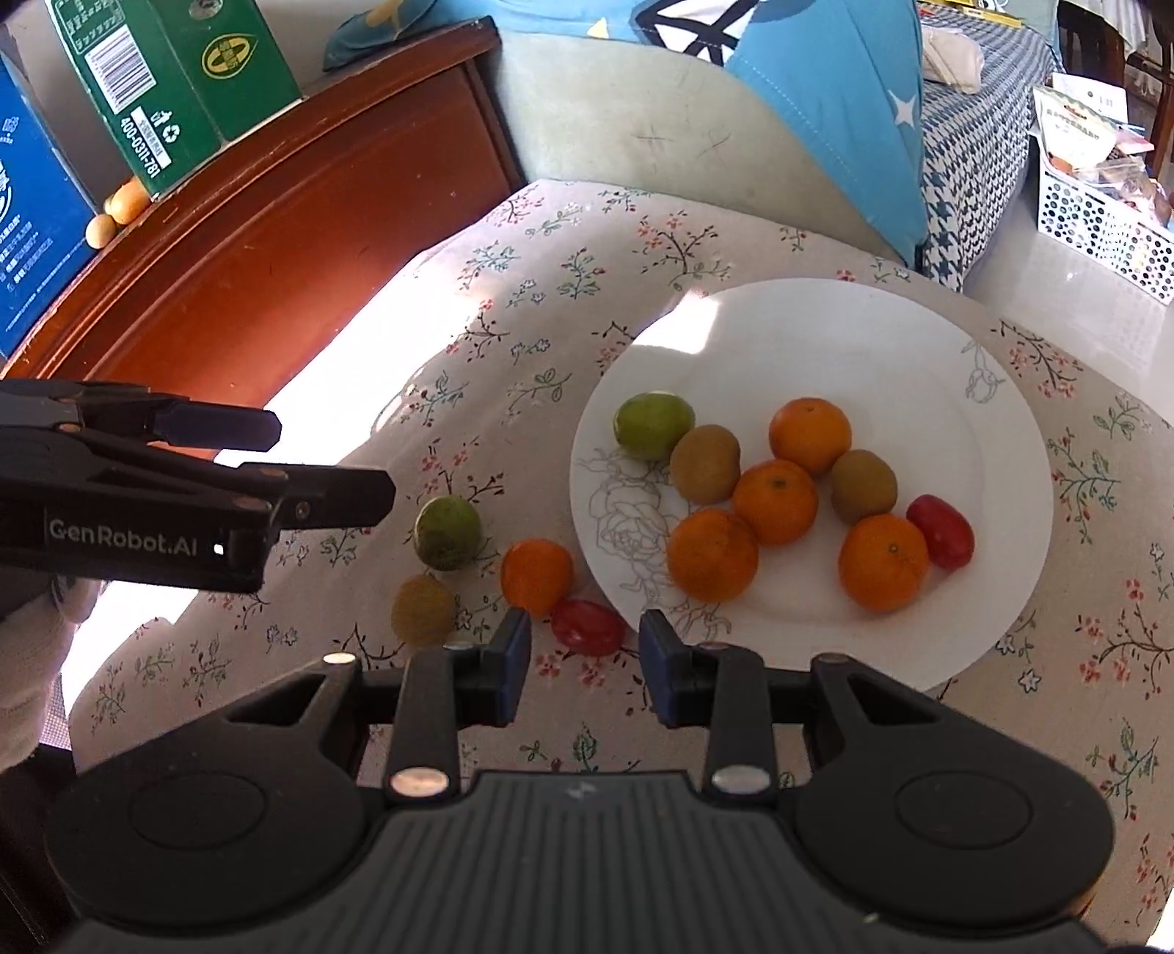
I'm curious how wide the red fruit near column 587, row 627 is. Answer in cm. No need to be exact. That'd be about 2 centimeters.
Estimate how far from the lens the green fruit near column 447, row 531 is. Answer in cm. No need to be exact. I'd estimate 22 centimeters.
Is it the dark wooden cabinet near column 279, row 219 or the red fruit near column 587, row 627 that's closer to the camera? The red fruit is closer.
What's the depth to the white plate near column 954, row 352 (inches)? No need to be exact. About 8 inches.
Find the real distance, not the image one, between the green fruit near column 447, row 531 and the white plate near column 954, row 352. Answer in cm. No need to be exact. 24 centimeters or so.
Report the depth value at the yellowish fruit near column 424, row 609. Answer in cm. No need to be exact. Maybe 21 centimeters.
